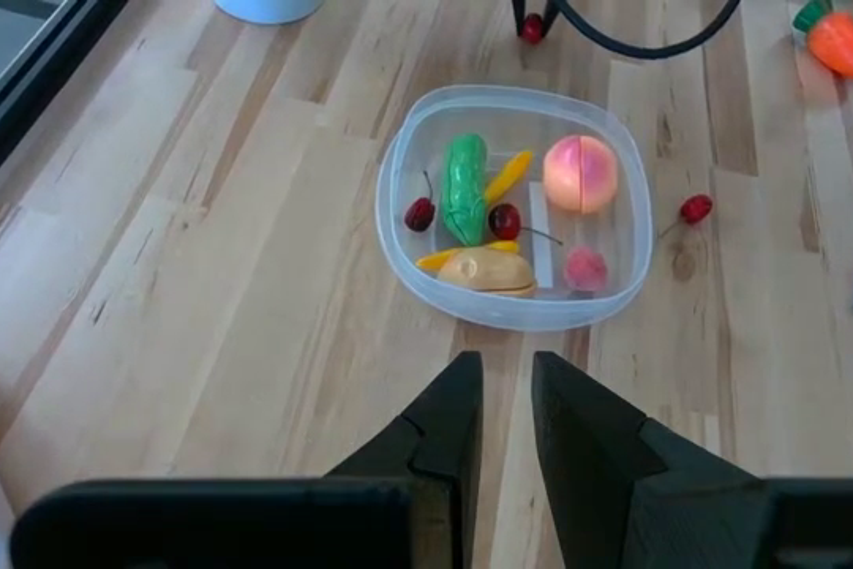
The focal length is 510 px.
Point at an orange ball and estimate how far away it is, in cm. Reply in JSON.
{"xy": [580, 160], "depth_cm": 33.8}
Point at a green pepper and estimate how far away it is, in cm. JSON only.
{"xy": [463, 206], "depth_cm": 32.8}
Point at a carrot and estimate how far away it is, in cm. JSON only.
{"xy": [836, 38], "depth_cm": 47.8}
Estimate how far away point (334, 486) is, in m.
0.04
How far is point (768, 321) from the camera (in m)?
0.36
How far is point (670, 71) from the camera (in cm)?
46.1
